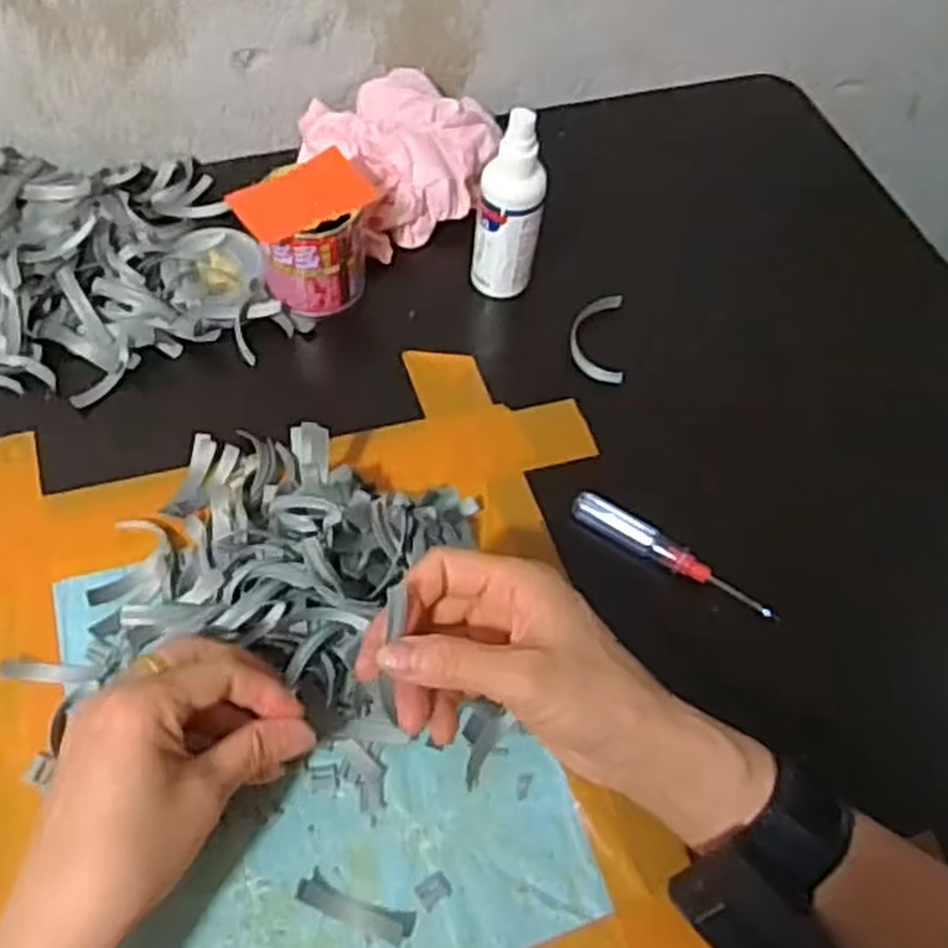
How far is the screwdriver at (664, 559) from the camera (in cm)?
48.9
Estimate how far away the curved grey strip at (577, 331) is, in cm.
58.1
